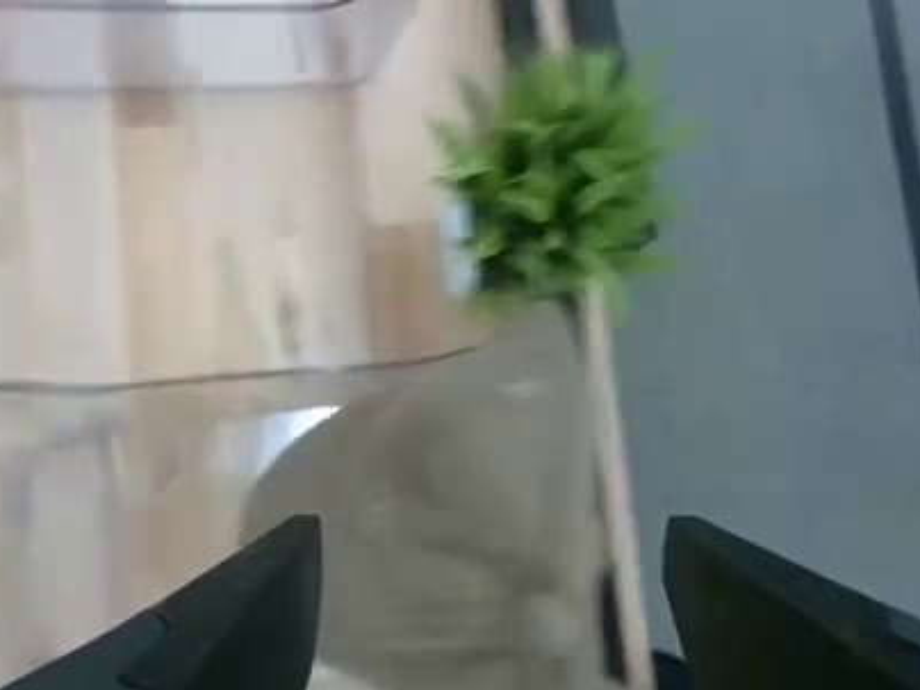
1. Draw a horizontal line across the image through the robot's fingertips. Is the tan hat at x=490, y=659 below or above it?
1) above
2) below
2)
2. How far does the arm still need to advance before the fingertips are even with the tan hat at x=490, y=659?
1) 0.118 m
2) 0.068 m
2)
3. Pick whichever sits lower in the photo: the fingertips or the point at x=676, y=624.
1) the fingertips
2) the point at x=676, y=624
2)
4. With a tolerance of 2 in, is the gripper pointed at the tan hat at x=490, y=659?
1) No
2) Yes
1)
